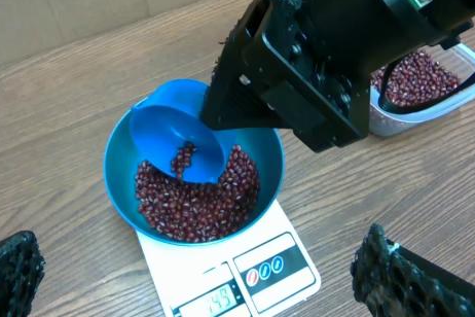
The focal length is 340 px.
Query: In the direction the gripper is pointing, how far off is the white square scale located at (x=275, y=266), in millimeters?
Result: roughly 172 mm
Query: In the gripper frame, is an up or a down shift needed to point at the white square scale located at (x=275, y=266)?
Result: down
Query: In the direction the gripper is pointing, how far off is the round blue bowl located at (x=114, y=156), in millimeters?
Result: roughly 212 mm
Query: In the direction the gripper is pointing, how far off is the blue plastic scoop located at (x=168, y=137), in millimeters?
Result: roughly 193 mm
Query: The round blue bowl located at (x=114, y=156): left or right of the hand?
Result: left
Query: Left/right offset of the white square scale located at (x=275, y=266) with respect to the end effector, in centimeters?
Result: right: 7.2 cm
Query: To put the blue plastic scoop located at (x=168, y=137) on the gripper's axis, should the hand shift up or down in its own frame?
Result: down
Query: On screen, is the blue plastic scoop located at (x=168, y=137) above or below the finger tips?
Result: above
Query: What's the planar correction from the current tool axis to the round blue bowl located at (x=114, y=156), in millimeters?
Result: left: 87 mm and down: 93 mm
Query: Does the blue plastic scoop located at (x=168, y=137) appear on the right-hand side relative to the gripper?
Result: no
